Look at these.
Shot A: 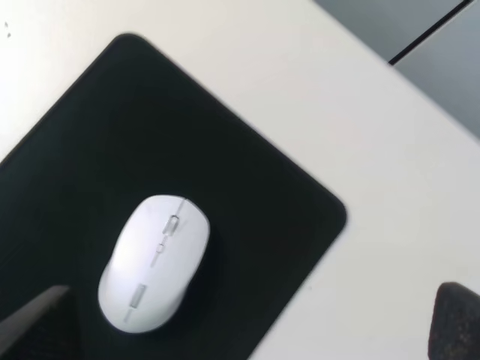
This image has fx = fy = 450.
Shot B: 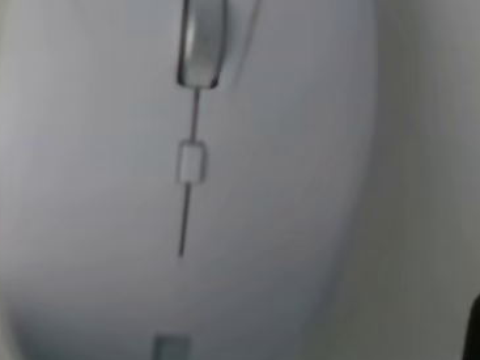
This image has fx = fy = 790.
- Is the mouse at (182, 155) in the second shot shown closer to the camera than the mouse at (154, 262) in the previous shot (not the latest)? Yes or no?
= Yes
